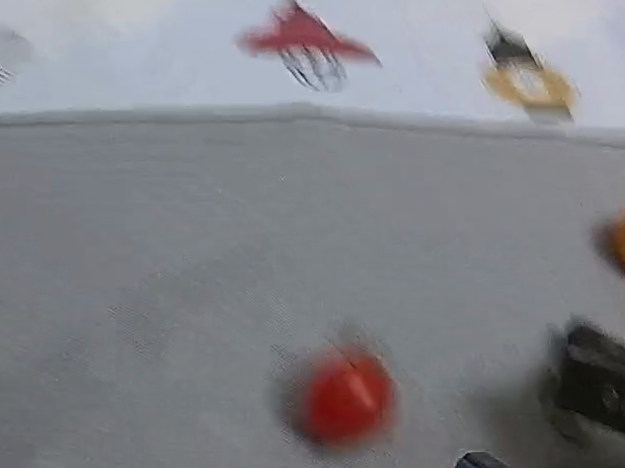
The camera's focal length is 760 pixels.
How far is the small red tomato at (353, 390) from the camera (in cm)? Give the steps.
True span ≈ 3.8 cm
Edges: (290, 423), (389, 373)
Span in the image = √((389 - 290)² + (423 - 373)²) = 111 px
Depth = focal length · true span / span in the image = 760 · 3.8 / 111 = 26.0 cm
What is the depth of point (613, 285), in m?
0.324
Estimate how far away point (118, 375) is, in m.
0.260
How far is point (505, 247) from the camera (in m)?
0.328
